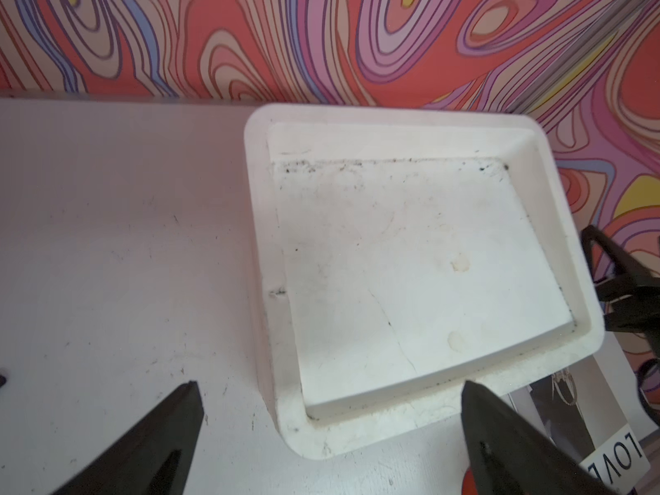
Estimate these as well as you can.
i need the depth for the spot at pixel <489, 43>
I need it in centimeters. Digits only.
56.8

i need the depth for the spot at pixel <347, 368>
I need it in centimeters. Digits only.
17.2

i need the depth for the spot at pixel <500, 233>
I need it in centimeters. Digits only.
24.5

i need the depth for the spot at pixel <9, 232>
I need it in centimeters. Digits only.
35.1

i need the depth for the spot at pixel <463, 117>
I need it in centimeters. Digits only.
22.7

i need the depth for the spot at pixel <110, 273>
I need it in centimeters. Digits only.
36.6

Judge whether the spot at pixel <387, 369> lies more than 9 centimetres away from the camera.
yes

